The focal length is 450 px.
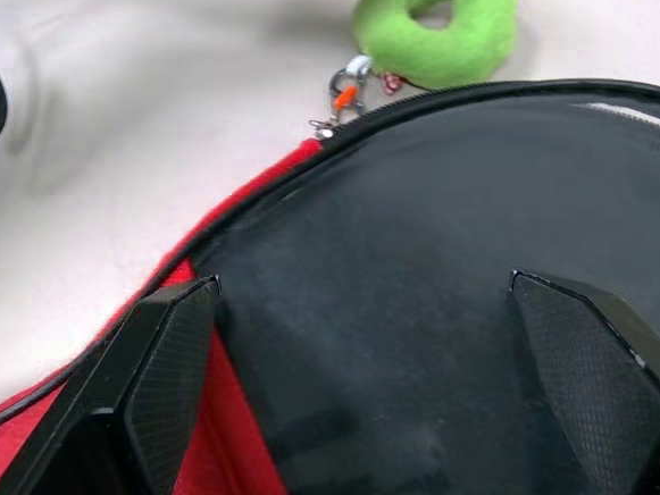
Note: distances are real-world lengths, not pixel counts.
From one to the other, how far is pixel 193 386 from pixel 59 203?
0.351 feet

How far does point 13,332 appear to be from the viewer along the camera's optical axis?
0.125m

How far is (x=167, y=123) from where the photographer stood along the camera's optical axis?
16.9 cm

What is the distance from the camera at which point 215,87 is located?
0.576 ft

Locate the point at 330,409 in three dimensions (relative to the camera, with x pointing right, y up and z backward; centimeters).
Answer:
(0.0, -3.5, -9.7)

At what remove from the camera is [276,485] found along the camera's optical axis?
0.088 metres

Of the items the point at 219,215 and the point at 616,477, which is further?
the point at 219,215

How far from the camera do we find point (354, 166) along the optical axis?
0.123 metres

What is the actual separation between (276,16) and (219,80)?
1.71 inches

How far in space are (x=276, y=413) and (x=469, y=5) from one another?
153mm

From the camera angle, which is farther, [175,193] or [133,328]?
[175,193]

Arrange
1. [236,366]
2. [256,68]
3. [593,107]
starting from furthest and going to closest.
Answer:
1. [256,68]
2. [593,107]
3. [236,366]

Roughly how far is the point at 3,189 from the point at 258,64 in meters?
0.106

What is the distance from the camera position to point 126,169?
0.519ft

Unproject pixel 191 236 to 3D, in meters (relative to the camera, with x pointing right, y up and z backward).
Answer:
(-0.036, 0.003, -0.116)

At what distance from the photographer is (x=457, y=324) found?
10.6cm

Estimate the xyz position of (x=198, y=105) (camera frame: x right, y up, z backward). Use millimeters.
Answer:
(-51, 55, -172)

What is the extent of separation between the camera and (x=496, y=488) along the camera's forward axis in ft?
0.293

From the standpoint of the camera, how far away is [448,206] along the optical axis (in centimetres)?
11.8

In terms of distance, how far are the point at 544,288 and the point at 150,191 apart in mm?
125

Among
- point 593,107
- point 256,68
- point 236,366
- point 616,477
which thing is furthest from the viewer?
point 256,68

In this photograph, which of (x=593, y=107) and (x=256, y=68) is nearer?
(x=593, y=107)

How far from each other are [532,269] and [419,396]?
42mm
